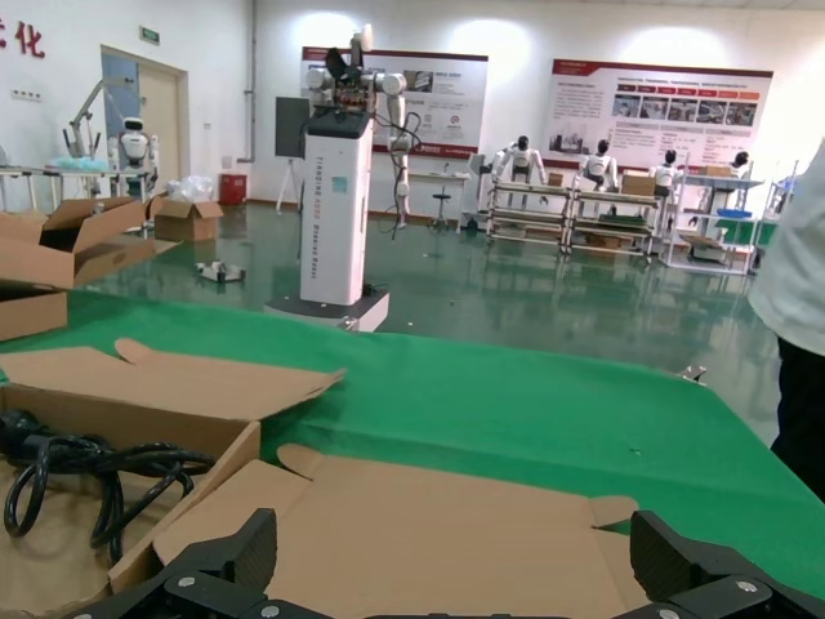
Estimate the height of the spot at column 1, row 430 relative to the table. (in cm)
3.0 cm.
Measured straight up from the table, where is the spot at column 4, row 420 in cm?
3.7 cm.
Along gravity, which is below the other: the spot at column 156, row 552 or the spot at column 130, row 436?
The spot at column 130, row 436.
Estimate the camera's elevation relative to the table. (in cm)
28.3 cm.
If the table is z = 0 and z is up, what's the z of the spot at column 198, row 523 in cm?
5.3 cm.
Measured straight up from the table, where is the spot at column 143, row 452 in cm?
5.2 cm.
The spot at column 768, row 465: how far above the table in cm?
0.0 cm.
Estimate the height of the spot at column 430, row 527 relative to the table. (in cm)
1.5 cm.
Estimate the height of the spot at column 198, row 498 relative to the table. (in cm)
5.5 cm.
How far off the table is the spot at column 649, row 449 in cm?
0.0 cm.
